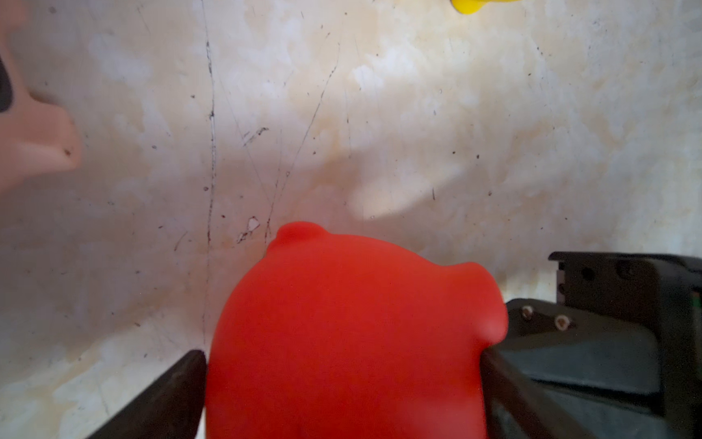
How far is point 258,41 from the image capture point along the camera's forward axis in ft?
0.468

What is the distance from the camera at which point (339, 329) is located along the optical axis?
0.266ft

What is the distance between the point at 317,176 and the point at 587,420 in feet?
0.497

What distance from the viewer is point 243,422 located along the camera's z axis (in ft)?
0.251

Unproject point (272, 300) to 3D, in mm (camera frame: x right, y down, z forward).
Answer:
(-24, 23, 84)

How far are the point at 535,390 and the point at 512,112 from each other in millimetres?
202

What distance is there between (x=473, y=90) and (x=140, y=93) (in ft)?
0.682

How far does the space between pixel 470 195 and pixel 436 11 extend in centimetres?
12.1

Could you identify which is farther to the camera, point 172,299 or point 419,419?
point 172,299

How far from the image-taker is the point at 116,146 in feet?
0.399

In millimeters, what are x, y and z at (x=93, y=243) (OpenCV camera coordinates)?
(-118, 10, 121)

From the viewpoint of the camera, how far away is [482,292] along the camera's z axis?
9.6 cm

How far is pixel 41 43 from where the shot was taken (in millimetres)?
109

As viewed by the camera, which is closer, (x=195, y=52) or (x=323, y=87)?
(x=195, y=52)

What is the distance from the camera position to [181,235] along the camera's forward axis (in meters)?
0.135

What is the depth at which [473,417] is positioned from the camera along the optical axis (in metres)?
0.084

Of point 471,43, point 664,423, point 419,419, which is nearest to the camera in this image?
point 419,419

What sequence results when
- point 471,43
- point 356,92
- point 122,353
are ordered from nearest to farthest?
point 122,353 < point 356,92 < point 471,43

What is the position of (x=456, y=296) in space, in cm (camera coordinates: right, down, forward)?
(3.5, 2.4, 9.4)

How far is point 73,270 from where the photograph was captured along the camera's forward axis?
0.119 metres

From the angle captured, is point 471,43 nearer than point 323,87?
No

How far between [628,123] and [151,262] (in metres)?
0.416

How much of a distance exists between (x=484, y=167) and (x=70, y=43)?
0.247 metres
